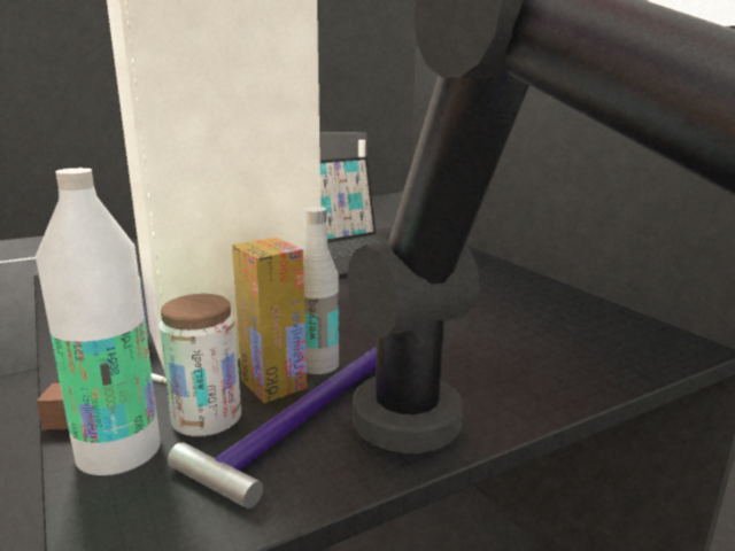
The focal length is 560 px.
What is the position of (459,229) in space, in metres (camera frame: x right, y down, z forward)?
(0.089, -0.045, 0.544)

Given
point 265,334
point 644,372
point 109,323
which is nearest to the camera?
point 109,323

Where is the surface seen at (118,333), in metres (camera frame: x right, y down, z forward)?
(-0.244, 0.057, 0.555)

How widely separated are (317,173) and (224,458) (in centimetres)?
41.4

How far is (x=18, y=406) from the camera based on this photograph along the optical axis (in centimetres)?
191.4

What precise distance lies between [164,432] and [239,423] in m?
0.086

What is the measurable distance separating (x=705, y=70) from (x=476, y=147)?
0.667 ft

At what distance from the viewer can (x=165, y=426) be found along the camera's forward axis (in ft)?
2.216

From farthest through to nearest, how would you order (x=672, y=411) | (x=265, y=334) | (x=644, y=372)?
1. (x=672, y=411)
2. (x=644, y=372)
3. (x=265, y=334)

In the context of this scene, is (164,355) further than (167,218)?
No

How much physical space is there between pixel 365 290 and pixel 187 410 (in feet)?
0.802

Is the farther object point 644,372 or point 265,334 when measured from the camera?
point 644,372

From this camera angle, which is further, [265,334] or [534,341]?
[534,341]

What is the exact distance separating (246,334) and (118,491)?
235 millimetres

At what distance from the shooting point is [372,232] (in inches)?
57.56

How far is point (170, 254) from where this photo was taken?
2.450ft

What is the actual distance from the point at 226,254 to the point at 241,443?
11.09 inches

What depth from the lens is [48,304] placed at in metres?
0.538

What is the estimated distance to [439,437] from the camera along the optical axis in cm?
62.9

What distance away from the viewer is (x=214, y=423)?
64.9 cm

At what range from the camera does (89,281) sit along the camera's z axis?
1.721 ft

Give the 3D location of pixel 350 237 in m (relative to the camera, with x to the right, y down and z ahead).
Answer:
(-0.042, -0.097, 1.427)

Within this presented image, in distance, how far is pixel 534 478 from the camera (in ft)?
4.386
